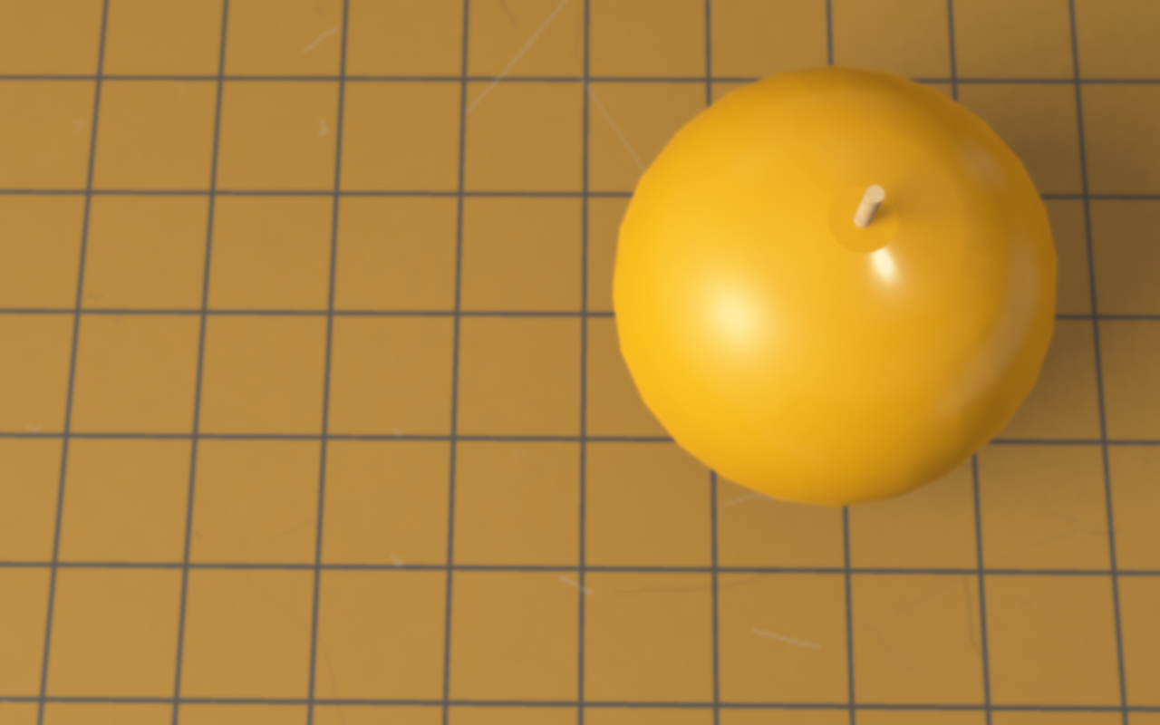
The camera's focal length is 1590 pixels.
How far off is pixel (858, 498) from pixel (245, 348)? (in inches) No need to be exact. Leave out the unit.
4
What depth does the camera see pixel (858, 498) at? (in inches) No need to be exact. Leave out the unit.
10
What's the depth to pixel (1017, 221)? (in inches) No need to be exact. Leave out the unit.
9
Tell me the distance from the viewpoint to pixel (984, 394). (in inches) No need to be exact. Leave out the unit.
9
